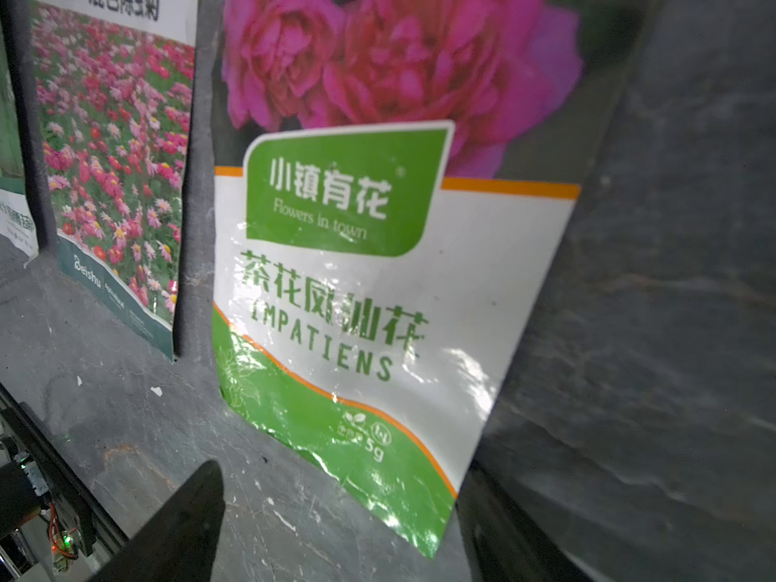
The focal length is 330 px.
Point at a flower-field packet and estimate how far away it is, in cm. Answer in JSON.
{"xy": [410, 122], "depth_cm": 7.5}
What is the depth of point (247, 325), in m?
0.119
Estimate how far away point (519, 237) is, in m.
0.071
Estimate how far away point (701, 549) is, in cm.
7.0
